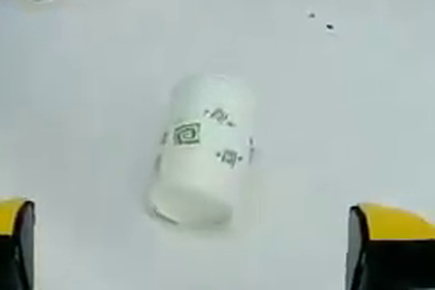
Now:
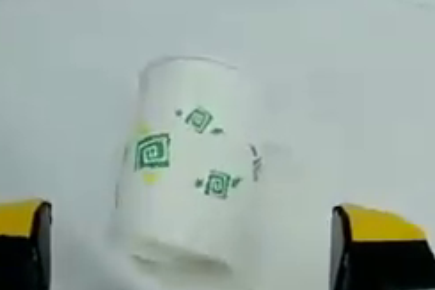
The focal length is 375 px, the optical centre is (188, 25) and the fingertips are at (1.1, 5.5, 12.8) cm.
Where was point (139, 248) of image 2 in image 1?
[167, 208]
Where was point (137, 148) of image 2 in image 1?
[175, 132]
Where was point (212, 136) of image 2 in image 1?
[226, 128]
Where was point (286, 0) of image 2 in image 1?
[285, 44]
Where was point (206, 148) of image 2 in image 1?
[224, 135]
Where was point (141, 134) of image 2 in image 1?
[177, 123]
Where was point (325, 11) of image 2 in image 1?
[320, 54]
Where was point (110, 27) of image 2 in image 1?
[137, 53]
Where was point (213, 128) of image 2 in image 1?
[228, 123]
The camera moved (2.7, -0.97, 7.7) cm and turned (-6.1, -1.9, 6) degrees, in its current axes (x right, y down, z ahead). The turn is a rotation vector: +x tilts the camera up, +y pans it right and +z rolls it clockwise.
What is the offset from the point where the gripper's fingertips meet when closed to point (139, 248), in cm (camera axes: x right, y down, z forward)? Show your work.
In image 1: (167, 208)
Lens distortion: too large to triangulate
Estimated depth ≈ 14.3 cm
Right of the camera ≈ -2.1 cm
Down from the camera ≈ 9.7 cm
Offset = (right, down, depth) - fingertips = (-2.1, 9.7, 14.3) - (1.1, 5.5, 12.8) = (-3.2, 4.2, 1.5) cm
Between the fingers? no
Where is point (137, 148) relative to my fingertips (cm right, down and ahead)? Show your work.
In image 1: (175, 132)
Lens distortion: small
Corrected for the turn = (175, 132) rotated by (6.1, 1.9, -6) degrees = (197, 90)
Parallax in x = 197 - 137 = 60 px
Pixels from centre = 197 - 188 = 9 px
Depth = (focal length × move right - pixels from centre × move ahead) / parallax = (375 × 2.7 - 9 × 7.7) / 60 = (1012.5 - 69.3) / 60 = 943.2 / 60 = 15.7 cm
Right of the camera ≈ -2.2 cm
Down from the camera ≈ 5.4 cm
Offset = (right, down, depth) - fingertips = (-2.2, 5.4, 15.7) - (1.1, 5.5, 12.8) = (-3.3, -0.1, 2.9) cm
Between the fingers? no
